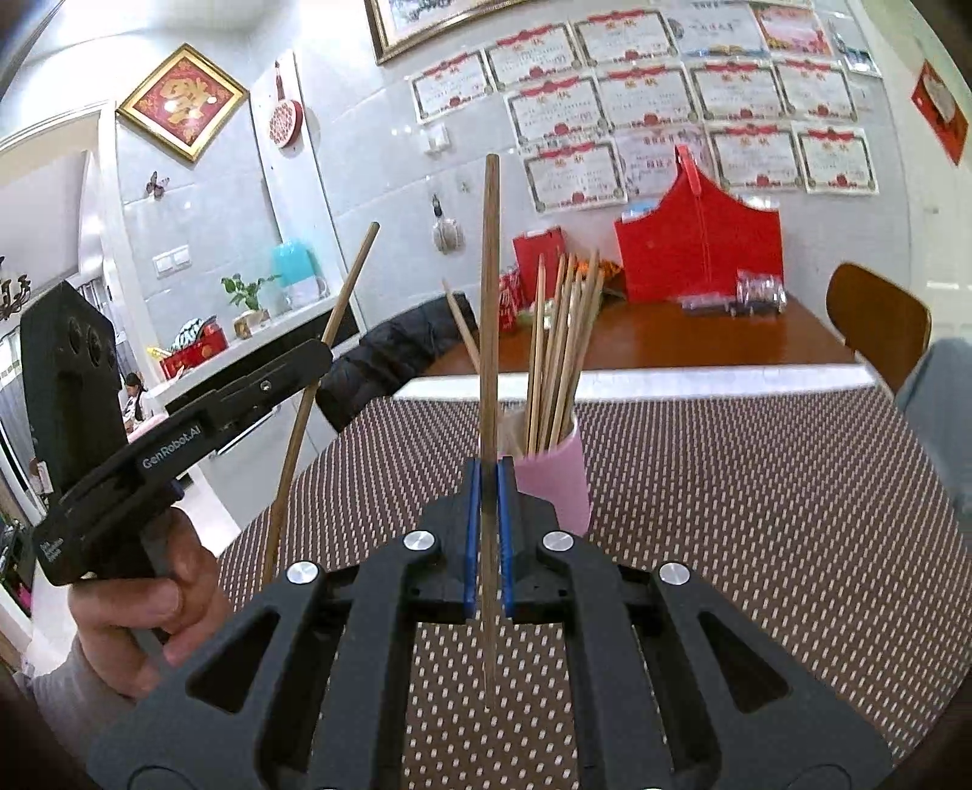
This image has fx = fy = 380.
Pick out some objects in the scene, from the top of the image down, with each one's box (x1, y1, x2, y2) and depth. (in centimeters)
red bag: [615, 146, 783, 302], 70.7 cm
red bag: [513, 227, 566, 305], 94.5 cm
red bag: [499, 269, 524, 331], 87.5 cm
clear plastic bag: [737, 270, 787, 314], 64.2 cm
green potted plant: [221, 273, 279, 338], 119.9 cm
black jacket: [317, 294, 476, 431], 84.9 cm
red box: [160, 325, 228, 380], 100.7 cm
pink cup: [514, 419, 592, 537], 26.8 cm

